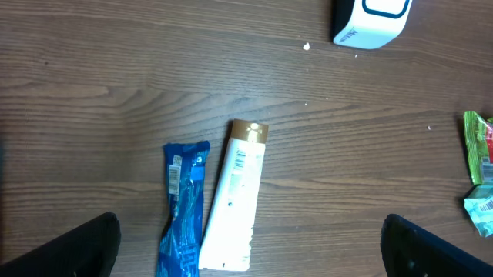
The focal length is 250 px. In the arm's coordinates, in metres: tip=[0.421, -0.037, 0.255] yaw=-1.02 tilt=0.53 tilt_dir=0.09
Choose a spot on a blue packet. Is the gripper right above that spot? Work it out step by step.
Blue packet: at (186, 156)
Spot straight below the gripper: (201, 167)
Error right in the picture ~ -0.019 m
Error up in the picture ~ 0.014 m
Picture right, in the arm's axes = (cos(yaw), sin(yaw)) = (cos(-1.02), sin(-1.02)) = (0.523, -0.852)
Picture up, in the arm's axes = (-sin(yaw), cos(yaw)) = (0.852, 0.523)
Move = error right * picture right + error up * picture up = -0.019 * (0.523, -0.852) + 0.014 * (0.852, 0.523) = (0.002, 0.024) m
Goal = tip + move = (0.421, -0.037) + (0.002, 0.024) = (0.423, -0.013) m
Distance to move = sqrt(0.002**2 + 0.024**2) = 0.024 m
Lined up (within 0.02 m)? 0.024 >= 0.02, so no
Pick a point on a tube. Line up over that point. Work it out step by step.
Tube: at (225, 250)
Spot straight below the gripper: (201, 167)
Error right in the picture ~ 0.034 m
Error up in the picture ~ -0.116 m
Picture right, in the arm's axes = (cos(yaw), sin(yaw)) = (cos(-1.02), sin(-1.02)) = (0.523, -0.852)
Picture up, in the arm's axes = (-sin(yaw), cos(yaw)) = (0.852, 0.523)
Move = error right * picture right + error up * picture up = 0.034 * (0.523, -0.852) + (-0.116) * (0.852, 0.523) = (-0.081, -0.090) m
Goal = tip + move = (0.421, -0.037) + (-0.081, -0.090) = (0.340, -0.127) m
Distance to move = sqrt((-0.081)**2 + (-0.090)**2) = 0.121 m
Lined up before moving (within 0.02 m)? 0.121 >= 0.02, so no
